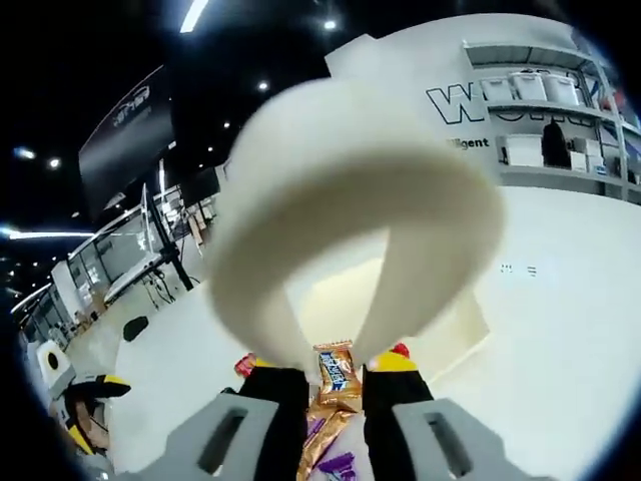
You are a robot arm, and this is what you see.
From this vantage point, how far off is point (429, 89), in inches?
Approx. 64.2 in.
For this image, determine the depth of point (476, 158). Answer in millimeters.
Approx. 1743 mm.
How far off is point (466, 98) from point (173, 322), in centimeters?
Approx. 274.5 cm.
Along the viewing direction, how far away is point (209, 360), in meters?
Approx. 0.231 m.
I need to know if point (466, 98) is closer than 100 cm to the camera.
No.
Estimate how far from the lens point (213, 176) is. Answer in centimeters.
Approx. 215.1 cm.
